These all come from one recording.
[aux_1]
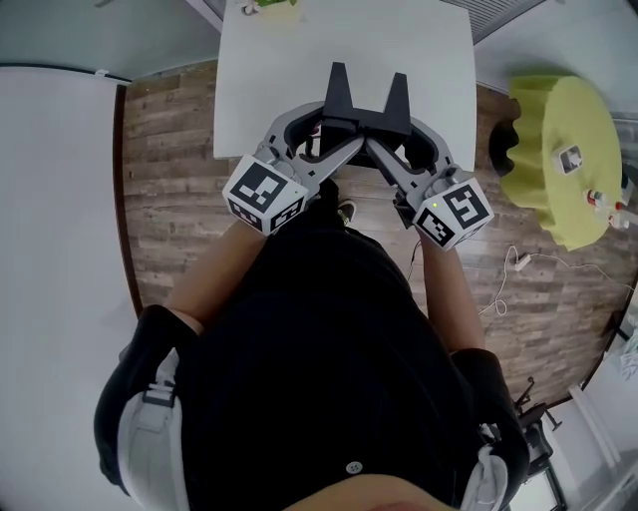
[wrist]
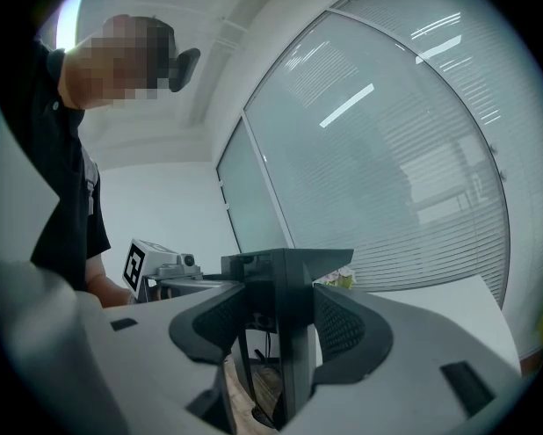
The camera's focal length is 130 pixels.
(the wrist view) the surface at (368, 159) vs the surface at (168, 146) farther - the surface at (168, 146)
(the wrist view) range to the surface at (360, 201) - 0.5 meters
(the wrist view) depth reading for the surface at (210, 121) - 1.7 meters
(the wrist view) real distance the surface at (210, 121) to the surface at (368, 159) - 2.2 meters
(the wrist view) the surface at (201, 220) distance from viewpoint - 1.5 meters
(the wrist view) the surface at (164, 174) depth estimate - 1.4 meters
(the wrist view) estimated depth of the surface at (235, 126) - 1.2 meters
